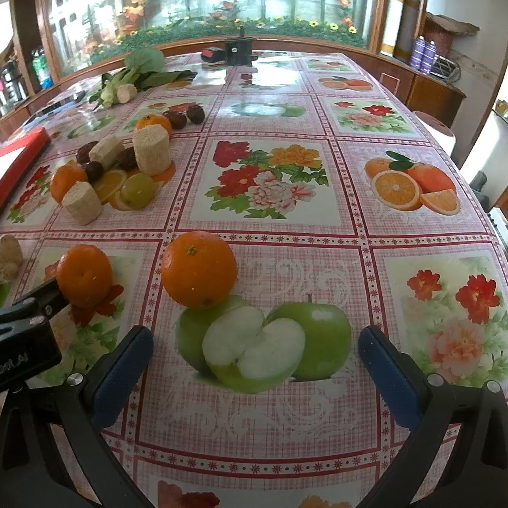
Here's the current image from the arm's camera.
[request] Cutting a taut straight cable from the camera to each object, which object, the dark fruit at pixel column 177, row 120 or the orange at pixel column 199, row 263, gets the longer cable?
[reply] the dark fruit
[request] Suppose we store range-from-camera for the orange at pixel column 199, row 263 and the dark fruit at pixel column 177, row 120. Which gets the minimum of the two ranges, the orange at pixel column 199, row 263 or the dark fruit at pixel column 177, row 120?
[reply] the orange
